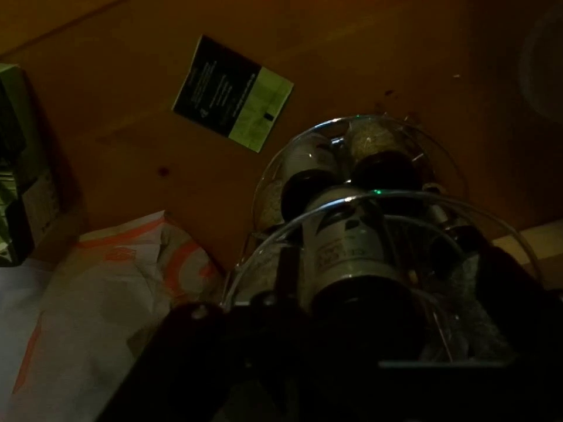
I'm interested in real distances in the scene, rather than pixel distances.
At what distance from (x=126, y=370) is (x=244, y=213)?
18.1 cm

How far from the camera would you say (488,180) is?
377 millimetres

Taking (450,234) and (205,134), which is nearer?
(450,234)

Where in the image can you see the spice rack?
(380,193)

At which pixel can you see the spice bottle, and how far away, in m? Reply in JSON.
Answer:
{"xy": [346, 245], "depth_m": 0.178}

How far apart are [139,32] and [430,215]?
251 millimetres

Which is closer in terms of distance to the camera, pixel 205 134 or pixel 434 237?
pixel 434 237

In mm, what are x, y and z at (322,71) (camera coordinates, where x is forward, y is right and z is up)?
(338, 32, 110)

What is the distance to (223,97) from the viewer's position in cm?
35.1

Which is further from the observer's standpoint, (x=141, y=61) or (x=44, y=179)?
(x=44, y=179)

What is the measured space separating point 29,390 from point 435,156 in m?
0.335

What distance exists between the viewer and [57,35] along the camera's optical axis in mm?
335

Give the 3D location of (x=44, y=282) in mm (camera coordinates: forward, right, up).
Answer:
(413, -218, -66)

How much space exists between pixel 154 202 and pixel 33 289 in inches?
5.21

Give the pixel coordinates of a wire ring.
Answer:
(335, 121)

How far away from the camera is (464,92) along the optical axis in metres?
0.339

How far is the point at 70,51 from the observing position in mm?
340

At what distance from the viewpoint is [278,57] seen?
0.335m

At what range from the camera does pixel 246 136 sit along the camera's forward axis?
36.7cm

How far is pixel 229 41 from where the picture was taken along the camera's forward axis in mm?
331
